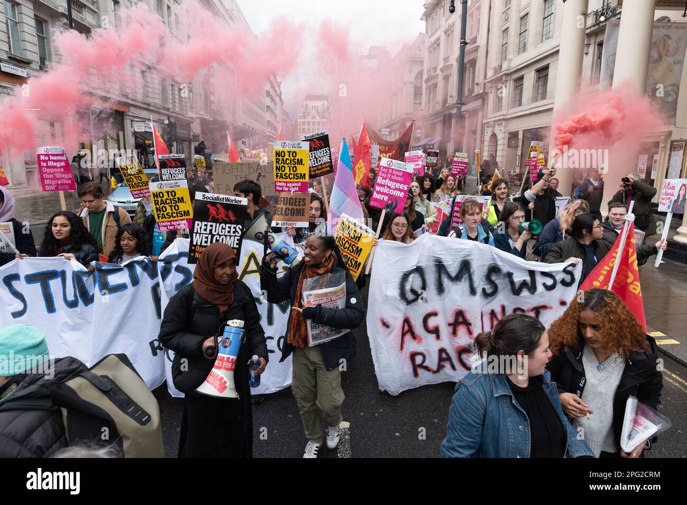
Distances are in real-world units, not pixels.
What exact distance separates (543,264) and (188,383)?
3.28 metres

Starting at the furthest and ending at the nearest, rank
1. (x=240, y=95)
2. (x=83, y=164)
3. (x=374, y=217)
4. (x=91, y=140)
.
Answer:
(x=240, y=95), (x=91, y=140), (x=83, y=164), (x=374, y=217)

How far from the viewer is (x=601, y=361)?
7.53 feet

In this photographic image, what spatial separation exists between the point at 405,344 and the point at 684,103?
13.7 metres

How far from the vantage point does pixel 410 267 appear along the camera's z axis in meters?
4.08

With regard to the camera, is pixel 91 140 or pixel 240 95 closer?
pixel 91 140

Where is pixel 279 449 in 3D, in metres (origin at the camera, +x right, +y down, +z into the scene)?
(-0.50, 1.55, 3.29)

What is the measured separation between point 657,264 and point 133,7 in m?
32.7

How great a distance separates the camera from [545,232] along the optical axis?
542cm

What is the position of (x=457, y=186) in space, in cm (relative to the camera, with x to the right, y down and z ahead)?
(331, -192, 1219)

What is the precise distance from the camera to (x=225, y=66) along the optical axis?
2630cm

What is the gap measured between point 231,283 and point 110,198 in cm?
921

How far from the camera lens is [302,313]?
9.68 feet

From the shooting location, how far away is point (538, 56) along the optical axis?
22.6 meters

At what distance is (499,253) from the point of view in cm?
402

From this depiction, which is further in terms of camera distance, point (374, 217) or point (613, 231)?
point (374, 217)

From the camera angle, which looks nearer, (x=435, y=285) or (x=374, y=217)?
(x=435, y=285)

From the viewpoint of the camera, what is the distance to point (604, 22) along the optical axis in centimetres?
1678

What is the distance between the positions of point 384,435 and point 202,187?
8.88m

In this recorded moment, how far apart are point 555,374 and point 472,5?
38925mm

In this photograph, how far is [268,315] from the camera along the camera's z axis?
13.6 feet

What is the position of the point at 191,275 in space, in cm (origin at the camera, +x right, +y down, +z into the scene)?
(-150, 22, 412)
